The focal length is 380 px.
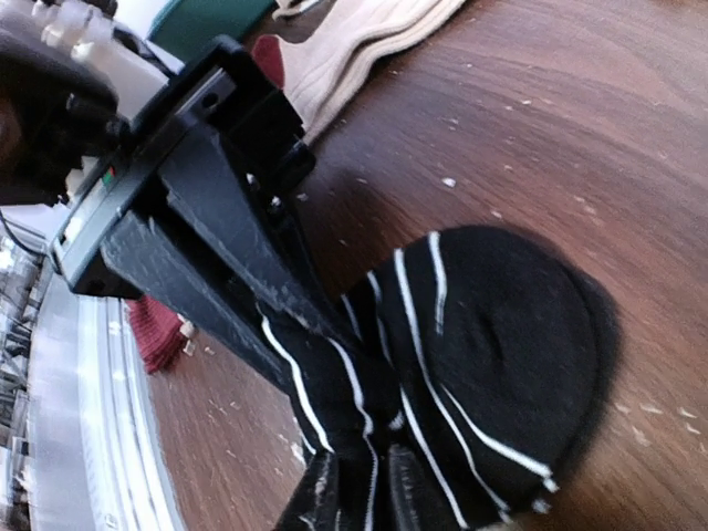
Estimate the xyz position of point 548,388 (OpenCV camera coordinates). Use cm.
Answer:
(4.6, 3.1, 8.1)

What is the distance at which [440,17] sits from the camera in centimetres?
15.1

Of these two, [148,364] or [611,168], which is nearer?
[611,168]

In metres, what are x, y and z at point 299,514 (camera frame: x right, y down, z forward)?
(-0.012, 0.049, 0.061)

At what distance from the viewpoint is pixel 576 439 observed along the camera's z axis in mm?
74

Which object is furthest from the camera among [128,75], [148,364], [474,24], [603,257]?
[148,364]

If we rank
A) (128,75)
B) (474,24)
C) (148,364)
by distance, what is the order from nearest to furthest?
(128,75) → (474,24) → (148,364)

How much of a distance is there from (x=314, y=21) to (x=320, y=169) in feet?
0.52

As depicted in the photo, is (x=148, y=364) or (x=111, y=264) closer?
(x=111, y=264)

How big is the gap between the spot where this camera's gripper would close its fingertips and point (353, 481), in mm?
18

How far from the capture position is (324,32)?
20.0 centimetres

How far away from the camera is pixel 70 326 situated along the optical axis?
370 millimetres

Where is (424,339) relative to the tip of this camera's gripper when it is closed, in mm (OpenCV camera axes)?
(17, -33, 12)

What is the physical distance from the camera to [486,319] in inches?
3.79

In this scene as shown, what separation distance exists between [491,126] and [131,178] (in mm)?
119

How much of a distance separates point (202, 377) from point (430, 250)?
0.13 m

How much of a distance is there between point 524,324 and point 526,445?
3.1 cm

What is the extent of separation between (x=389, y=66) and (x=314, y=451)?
0.545 feet

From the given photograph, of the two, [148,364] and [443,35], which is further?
[148,364]

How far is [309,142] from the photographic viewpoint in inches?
6.95

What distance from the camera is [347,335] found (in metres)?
0.10

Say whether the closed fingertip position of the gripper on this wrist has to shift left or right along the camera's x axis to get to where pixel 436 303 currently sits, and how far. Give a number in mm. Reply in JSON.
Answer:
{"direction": "right", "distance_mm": 20}

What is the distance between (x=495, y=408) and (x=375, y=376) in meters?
0.03

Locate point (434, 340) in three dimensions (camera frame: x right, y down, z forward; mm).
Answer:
(21, 22, 102)

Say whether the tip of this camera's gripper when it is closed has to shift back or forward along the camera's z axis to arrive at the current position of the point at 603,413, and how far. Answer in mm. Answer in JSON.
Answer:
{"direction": "back", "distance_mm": 19}

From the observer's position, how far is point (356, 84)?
168mm

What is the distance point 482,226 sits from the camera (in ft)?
0.35
